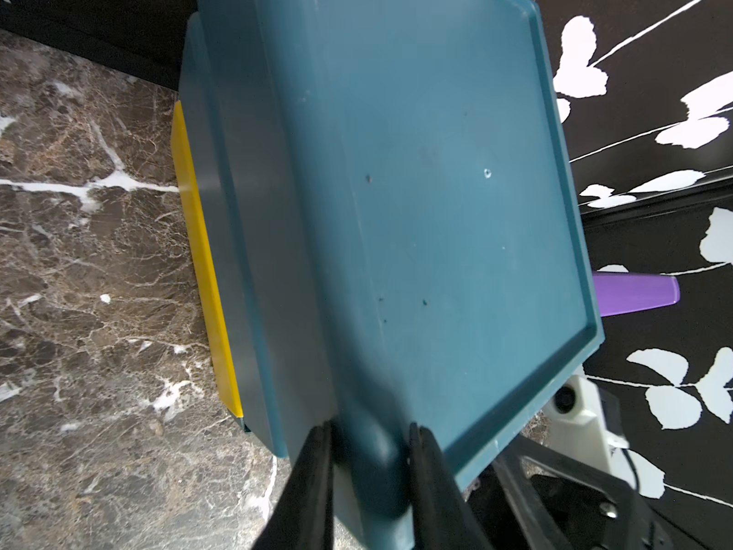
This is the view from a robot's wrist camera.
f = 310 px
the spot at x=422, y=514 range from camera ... 6.6 cm
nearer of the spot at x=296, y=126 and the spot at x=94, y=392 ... the spot at x=296, y=126
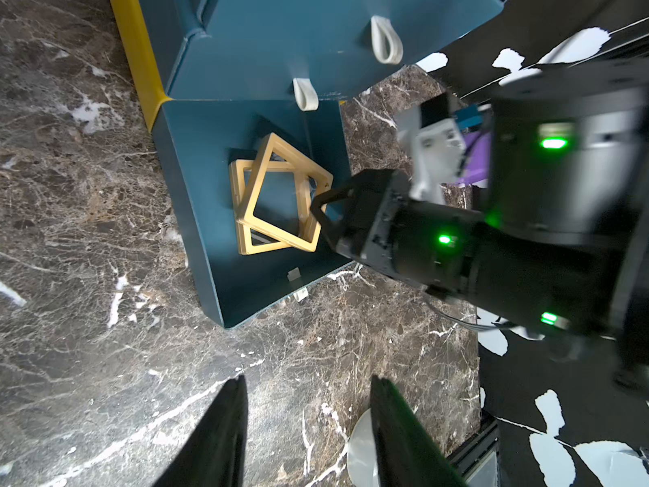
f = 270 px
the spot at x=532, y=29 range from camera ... 48.6 cm
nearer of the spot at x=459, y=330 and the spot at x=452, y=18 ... the spot at x=452, y=18
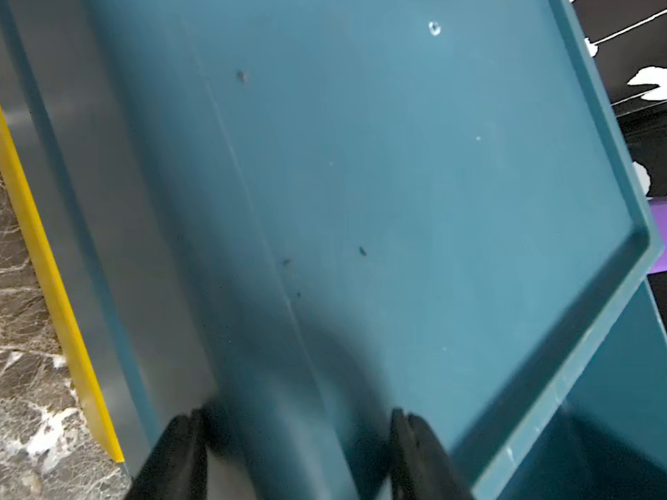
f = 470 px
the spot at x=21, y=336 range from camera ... 24.9 cm
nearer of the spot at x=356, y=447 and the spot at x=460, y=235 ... the spot at x=356, y=447
